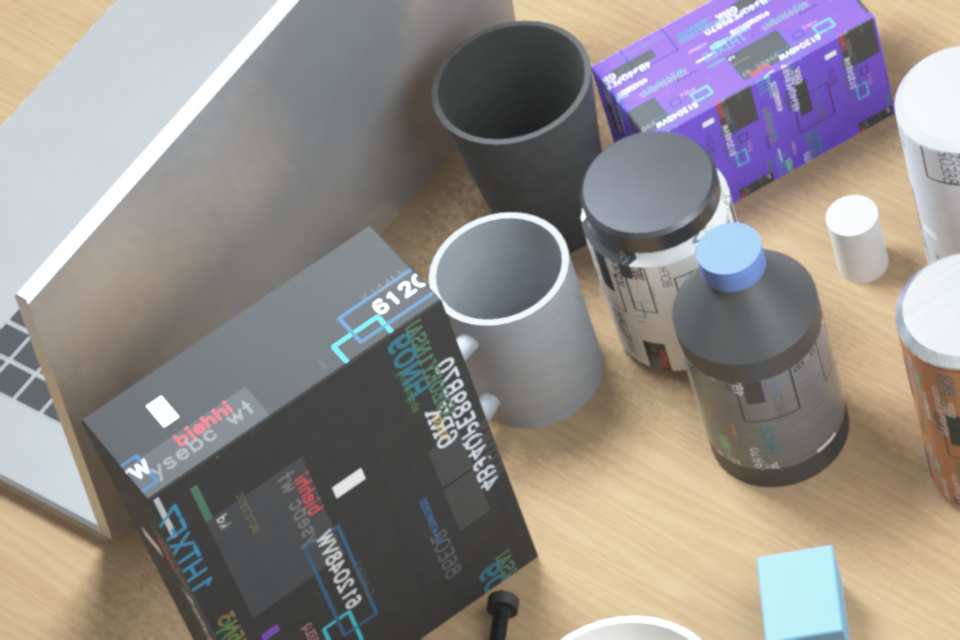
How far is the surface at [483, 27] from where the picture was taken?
6.5 feet
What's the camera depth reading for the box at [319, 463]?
5.6 feet
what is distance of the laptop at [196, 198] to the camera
6.0 feet
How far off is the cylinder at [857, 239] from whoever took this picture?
6.2 feet
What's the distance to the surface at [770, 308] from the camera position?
5.8 feet
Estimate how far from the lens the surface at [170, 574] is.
5.8 feet
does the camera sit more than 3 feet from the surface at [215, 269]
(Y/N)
Y
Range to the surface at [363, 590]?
5.9 feet
